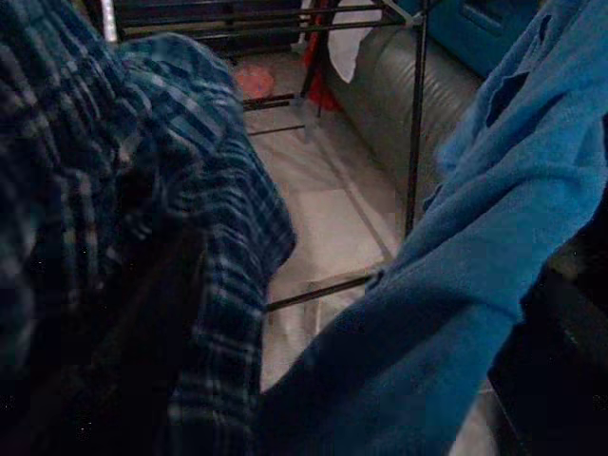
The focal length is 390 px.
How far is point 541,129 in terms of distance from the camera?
0.09 metres

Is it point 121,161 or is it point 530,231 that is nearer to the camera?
point 530,231

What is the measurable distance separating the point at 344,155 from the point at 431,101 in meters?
0.37

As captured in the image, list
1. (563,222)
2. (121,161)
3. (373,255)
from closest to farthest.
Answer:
(563,222)
(121,161)
(373,255)

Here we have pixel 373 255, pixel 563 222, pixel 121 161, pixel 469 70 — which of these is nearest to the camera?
pixel 563 222

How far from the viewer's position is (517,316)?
0.07 meters

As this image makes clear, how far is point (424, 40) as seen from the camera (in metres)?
0.66

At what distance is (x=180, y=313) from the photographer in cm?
7.3

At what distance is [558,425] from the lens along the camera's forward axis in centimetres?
6.4

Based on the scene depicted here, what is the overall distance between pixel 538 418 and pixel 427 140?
748 millimetres

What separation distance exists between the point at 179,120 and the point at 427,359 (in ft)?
0.33

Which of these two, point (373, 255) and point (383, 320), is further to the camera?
point (373, 255)

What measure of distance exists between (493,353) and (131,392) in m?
0.06

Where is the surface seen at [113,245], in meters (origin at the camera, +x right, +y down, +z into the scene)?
(-0.042, 0.004, 0.085)

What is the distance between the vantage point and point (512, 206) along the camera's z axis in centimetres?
7.6

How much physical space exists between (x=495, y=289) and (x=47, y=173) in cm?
8.3

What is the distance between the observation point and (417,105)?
722 millimetres

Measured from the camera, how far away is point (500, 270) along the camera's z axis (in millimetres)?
66

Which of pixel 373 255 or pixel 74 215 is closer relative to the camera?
pixel 74 215

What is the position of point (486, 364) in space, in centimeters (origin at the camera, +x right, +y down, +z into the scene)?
(3.1, 2.3, 6.5)

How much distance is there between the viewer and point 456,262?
0.07 meters

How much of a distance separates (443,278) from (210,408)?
61mm

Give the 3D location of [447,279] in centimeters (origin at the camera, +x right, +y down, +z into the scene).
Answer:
(2.6, 1.0, 6.9)
